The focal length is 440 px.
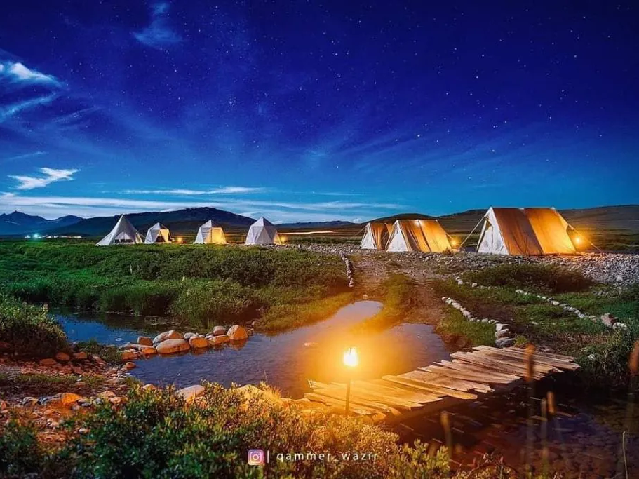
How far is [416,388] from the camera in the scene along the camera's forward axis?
8.39 meters

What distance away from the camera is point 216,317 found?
16651 millimetres

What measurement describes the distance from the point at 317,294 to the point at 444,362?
445 inches

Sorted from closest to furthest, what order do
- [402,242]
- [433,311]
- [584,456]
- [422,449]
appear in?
[422,449]
[584,456]
[433,311]
[402,242]

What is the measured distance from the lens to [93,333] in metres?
15.8

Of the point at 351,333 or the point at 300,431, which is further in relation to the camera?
the point at 351,333

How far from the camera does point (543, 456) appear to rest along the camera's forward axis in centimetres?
653

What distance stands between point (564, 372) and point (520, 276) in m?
12.7

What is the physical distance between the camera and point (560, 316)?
1496 cm

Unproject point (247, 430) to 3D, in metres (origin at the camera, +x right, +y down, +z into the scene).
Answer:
(-0.70, 1.86, 4.26)

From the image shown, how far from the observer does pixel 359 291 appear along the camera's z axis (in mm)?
22987

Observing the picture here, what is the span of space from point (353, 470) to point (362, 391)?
392 centimetres

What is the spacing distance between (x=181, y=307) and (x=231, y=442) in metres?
14.7

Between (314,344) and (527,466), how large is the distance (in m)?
7.86

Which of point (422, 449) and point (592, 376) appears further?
point (592, 376)

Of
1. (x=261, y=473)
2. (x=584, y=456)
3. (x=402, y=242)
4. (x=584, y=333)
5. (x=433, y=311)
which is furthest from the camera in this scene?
(x=402, y=242)

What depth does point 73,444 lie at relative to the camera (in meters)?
4.24

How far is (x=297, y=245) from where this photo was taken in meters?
56.4

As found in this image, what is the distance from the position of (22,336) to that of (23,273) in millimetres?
22239

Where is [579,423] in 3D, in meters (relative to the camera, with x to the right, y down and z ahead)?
(4.54, 3.23, 7.81)

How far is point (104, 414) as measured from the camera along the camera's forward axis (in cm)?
421

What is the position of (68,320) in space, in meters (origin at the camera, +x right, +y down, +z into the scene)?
(-10.42, 3.36, 18.01)

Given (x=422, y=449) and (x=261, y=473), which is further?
(x=422, y=449)
